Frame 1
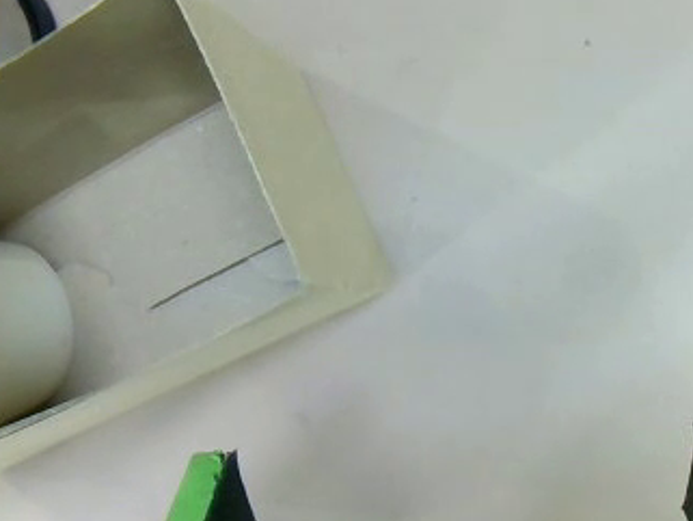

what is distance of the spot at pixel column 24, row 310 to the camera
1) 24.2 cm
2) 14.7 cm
1) 24.2 cm

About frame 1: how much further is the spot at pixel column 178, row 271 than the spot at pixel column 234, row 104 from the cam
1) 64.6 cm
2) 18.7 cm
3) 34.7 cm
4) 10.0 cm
4) 10.0 cm

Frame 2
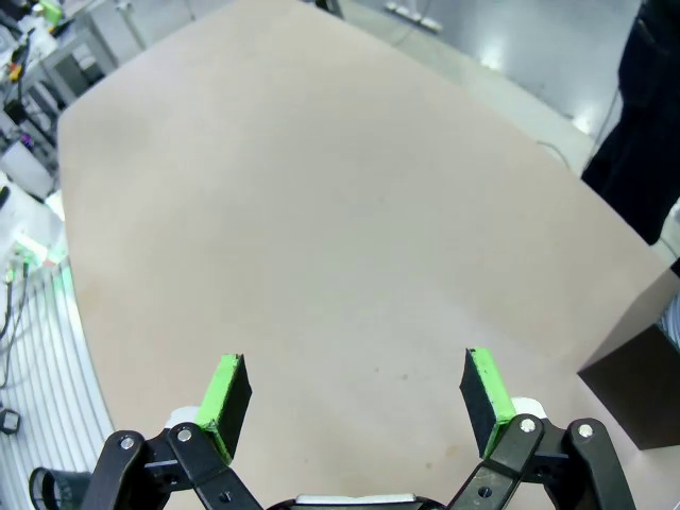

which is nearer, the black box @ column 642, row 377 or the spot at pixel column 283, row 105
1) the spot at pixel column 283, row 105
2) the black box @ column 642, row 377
2) the black box @ column 642, row 377

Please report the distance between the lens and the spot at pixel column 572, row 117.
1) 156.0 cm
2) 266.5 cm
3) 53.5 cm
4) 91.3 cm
1) 156.0 cm

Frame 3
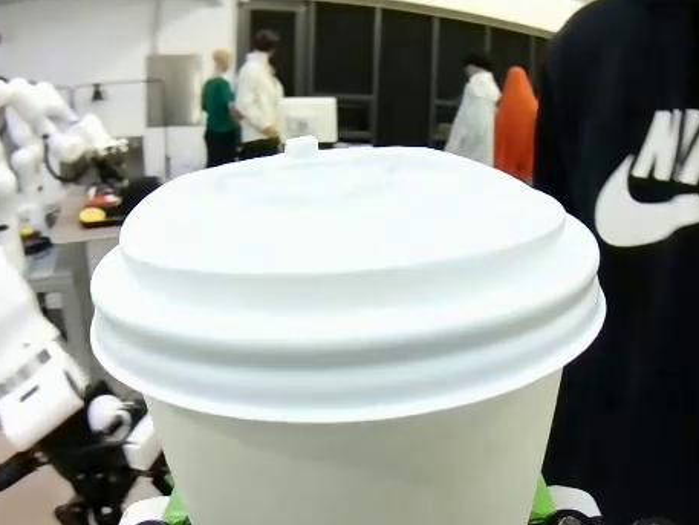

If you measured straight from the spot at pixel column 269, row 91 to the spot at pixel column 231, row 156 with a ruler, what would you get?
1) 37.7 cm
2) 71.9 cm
2) 71.9 cm

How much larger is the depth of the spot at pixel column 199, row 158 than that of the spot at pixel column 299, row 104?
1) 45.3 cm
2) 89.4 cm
2) 89.4 cm

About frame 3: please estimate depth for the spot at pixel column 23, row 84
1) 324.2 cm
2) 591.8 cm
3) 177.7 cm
3) 177.7 cm

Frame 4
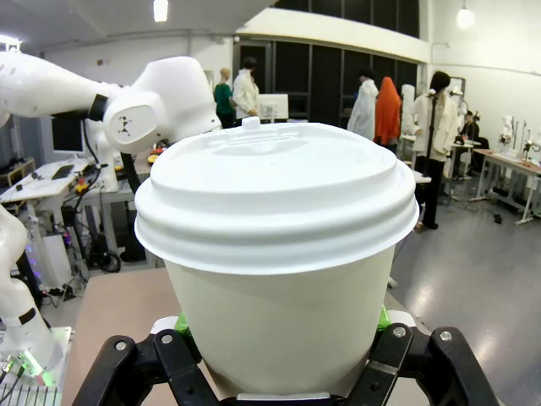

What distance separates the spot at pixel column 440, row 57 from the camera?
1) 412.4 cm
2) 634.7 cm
2) 634.7 cm

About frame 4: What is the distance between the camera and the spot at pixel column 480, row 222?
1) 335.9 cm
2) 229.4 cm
1) 335.9 cm

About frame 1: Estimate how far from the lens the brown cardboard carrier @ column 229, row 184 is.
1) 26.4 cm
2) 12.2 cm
1) 26.4 cm

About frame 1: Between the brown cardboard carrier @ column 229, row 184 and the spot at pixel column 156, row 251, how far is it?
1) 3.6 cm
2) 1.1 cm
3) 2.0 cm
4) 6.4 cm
1) 3.6 cm

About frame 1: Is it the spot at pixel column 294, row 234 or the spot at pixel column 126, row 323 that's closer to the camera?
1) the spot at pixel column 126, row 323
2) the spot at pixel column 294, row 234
2) the spot at pixel column 294, row 234

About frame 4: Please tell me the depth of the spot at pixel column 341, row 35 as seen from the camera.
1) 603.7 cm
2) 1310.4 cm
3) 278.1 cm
1) 603.7 cm

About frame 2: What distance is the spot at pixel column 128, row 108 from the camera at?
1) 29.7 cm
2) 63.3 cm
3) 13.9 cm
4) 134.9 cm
2) 63.3 cm

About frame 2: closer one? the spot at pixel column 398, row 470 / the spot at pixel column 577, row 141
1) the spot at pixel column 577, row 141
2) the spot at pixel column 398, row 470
2) the spot at pixel column 398, row 470

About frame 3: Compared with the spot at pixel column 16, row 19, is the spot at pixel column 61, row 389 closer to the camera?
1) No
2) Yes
2) Yes

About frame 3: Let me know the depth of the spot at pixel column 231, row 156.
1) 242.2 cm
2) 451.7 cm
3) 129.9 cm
2) 451.7 cm

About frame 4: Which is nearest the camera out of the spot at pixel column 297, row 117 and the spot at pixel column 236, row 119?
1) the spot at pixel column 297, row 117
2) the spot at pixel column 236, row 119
2) the spot at pixel column 236, row 119

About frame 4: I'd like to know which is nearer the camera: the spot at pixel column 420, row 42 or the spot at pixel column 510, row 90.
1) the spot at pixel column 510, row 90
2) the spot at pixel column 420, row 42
1) the spot at pixel column 510, row 90

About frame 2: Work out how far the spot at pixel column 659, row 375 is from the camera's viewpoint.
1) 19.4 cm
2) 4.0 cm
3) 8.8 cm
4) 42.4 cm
1) 19.4 cm

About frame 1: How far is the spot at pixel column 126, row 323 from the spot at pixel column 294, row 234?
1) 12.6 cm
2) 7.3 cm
1) 12.6 cm

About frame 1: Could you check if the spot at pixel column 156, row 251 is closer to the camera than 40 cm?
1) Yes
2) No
1) Yes

